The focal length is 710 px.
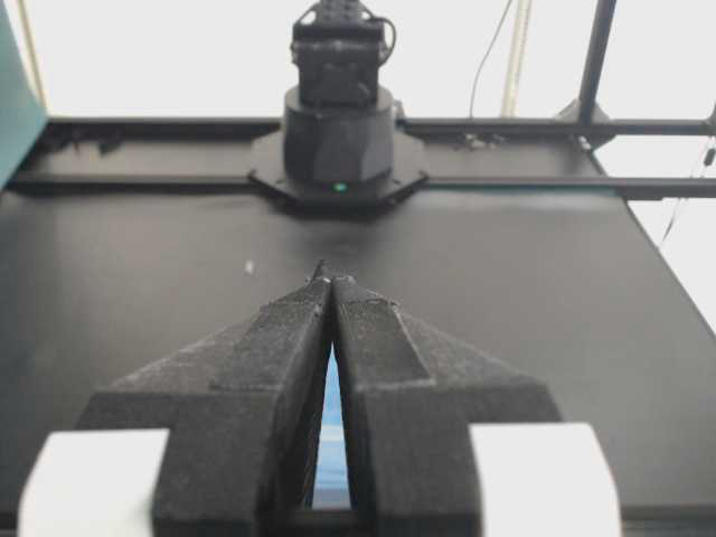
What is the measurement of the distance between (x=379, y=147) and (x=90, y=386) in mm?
425

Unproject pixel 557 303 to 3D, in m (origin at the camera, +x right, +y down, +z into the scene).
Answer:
(0.200, 0.037, 0.669)

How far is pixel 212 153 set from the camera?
97.9 cm

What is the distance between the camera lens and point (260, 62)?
1322 mm

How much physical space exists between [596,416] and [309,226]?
14.96 inches

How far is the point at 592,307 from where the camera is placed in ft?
2.177

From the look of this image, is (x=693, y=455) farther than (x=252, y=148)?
No

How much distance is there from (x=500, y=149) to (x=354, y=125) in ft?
0.998

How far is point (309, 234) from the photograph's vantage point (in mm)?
779

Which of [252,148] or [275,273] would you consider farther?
[252,148]

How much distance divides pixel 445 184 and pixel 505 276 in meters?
0.211

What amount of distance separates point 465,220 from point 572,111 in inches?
15.34

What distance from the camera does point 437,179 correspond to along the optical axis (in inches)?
35.03

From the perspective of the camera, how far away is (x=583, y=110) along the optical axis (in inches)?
41.06

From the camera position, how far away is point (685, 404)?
0.549 metres

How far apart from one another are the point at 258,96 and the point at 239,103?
0.040m

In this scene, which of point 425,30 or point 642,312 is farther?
point 425,30

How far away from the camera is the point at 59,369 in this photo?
0.578 meters

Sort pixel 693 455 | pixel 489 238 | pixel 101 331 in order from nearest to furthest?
pixel 693 455 → pixel 101 331 → pixel 489 238

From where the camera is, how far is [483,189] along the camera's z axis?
0.880m

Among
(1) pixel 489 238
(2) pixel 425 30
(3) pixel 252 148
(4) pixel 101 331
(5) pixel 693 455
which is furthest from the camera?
(2) pixel 425 30

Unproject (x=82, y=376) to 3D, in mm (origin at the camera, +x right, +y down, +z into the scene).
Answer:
(-211, 90, 571)

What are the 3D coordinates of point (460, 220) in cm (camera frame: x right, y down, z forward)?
(13.1, -4.9, 81.0)
